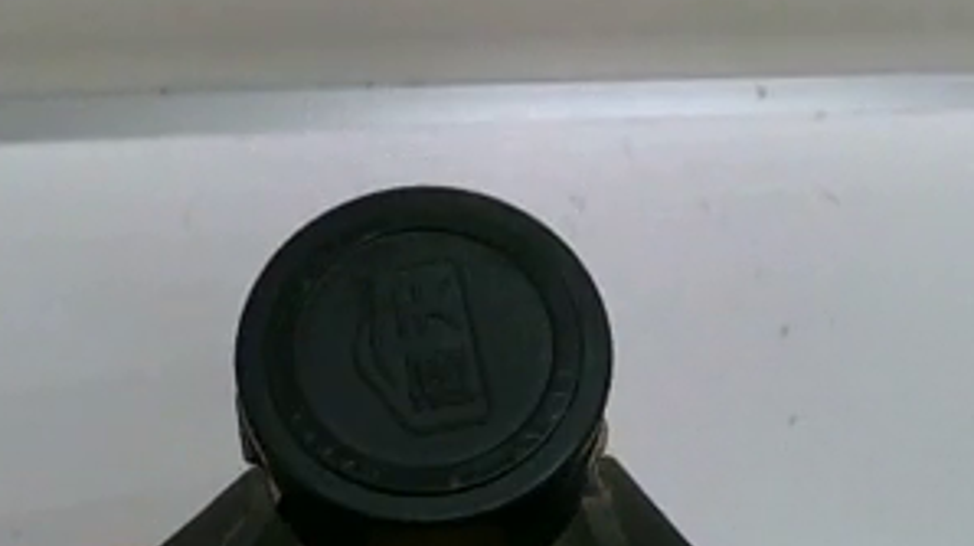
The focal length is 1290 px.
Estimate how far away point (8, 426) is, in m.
0.404
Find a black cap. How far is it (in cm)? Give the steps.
Pixel: (426, 338)
Edges: (240, 389), (606, 389)
Apparent size = 606 − 240 = 366 px
Real size ≈ 3.4 cm
Depth = focal length × real size / apparent size = 1290 × 3.4 / 366 = 12.0 cm
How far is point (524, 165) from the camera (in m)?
0.457
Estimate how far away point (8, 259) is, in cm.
43.2
